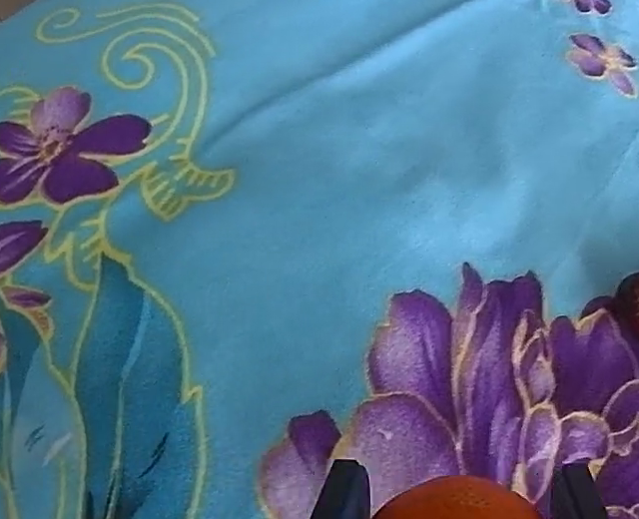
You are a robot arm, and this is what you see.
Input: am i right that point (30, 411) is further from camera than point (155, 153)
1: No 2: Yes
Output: 1
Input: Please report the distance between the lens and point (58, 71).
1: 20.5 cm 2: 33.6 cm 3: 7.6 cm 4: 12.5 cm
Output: 1
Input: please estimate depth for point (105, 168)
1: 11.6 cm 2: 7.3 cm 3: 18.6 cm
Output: 3
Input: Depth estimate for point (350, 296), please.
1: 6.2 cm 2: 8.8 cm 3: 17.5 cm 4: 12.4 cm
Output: 3
